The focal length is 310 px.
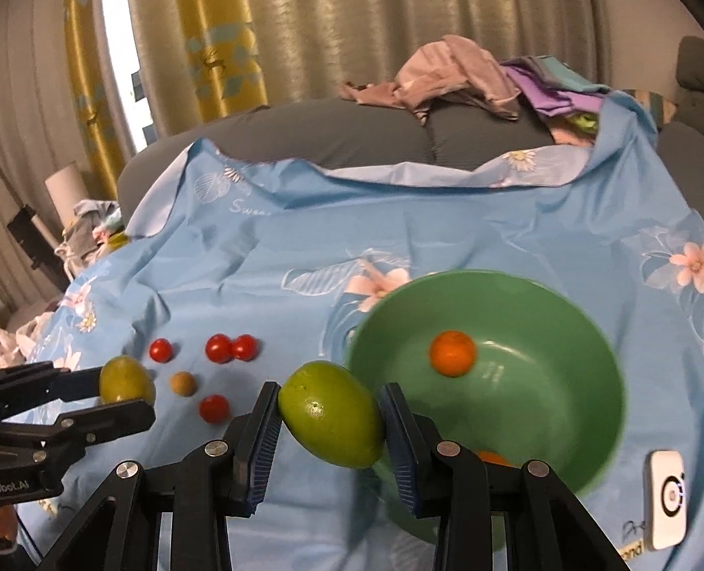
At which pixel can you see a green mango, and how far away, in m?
(332, 414), 0.094 m

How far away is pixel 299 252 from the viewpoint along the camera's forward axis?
447 mm

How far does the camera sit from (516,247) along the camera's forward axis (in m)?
0.413

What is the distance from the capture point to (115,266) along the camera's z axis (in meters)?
0.491

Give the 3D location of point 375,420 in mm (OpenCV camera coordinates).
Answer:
(9, 46, 100)

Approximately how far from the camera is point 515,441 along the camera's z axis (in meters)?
0.200

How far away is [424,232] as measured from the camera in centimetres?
45.4

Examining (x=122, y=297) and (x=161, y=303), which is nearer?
(x=161, y=303)

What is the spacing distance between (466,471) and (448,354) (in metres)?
0.191

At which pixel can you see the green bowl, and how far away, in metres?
(560, 308), 0.220 metres

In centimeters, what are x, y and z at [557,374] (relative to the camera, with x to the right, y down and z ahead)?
(18.4, 7.4, 22.2)

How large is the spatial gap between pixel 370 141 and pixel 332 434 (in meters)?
0.579

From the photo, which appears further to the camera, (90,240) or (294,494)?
(90,240)

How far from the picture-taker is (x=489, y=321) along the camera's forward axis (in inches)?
10.46

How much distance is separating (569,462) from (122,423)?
28.5 centimetres

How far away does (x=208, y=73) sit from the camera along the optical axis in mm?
771

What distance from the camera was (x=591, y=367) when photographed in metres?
0.185

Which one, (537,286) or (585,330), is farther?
(537,286)

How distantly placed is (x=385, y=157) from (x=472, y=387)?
470 mm
